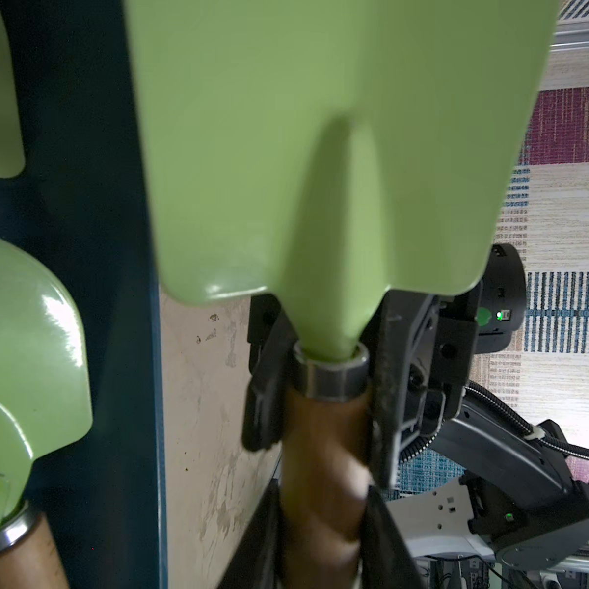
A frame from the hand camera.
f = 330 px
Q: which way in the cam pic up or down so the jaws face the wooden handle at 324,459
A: Go up.
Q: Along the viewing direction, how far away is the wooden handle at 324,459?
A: Its depth is about 0.071 meters.
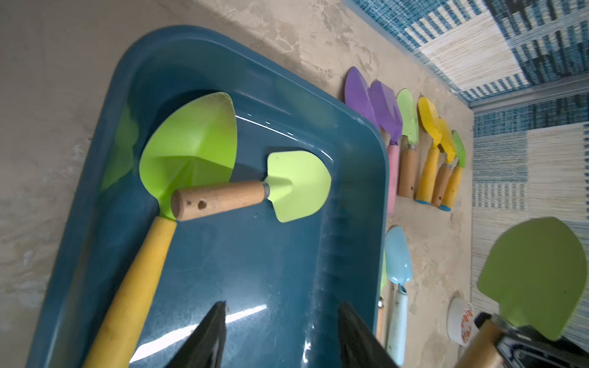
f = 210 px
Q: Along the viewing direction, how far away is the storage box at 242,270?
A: Its depth is about 0.209 meters.
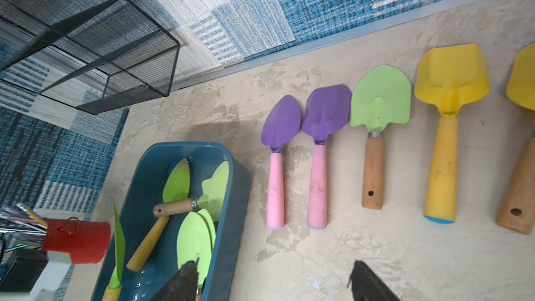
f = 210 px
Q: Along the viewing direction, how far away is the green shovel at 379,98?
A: Its depth is about 0.272 meters.
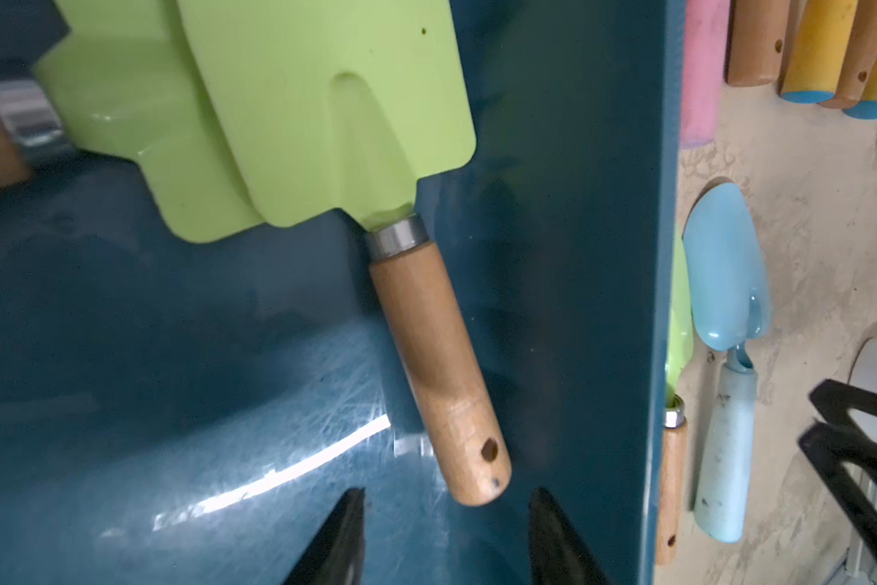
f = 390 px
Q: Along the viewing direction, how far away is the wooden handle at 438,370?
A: Its depth is about 0.123 meters.
